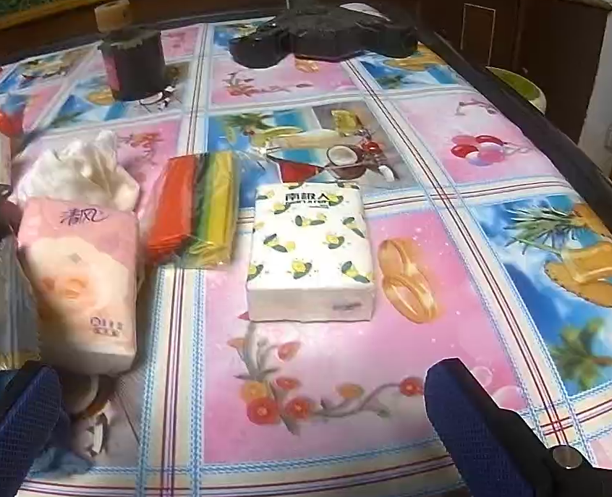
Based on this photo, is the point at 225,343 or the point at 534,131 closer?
the point at 225,343

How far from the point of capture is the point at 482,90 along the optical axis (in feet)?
1.195

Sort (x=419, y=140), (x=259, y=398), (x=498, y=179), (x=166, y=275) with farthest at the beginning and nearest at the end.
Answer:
1. (x=419, y=140)
2. (x=498, y=179)
3. (x=166, y=275)
4. (x=259, y=398)

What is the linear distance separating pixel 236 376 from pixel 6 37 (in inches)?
53.02

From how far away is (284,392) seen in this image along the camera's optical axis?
164 millimetres

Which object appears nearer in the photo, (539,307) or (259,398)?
(259,398)

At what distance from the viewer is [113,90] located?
36.4cm

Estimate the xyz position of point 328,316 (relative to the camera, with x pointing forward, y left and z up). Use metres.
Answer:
(0.186, -0.010, -0.028)

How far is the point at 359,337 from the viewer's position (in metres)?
0.183

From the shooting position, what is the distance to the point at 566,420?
14.9cm

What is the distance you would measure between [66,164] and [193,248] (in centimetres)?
8.5

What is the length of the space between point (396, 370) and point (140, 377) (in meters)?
0.102

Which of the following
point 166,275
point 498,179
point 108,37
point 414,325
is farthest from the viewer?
point 108,37

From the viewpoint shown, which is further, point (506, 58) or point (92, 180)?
point (506, 58)

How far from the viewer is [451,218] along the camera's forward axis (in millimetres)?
237

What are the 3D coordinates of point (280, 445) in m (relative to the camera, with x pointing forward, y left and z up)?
(0.148, 0.008, -0.070)

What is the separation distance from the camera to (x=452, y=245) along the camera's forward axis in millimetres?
222

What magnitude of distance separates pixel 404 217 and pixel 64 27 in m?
1.227

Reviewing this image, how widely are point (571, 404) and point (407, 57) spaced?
1.222 feet

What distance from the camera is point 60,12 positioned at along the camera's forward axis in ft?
3.220

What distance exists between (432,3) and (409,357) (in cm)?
130.6

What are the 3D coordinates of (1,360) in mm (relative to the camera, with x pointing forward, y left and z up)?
(101, 84, -33)

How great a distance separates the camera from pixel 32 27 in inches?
38.87
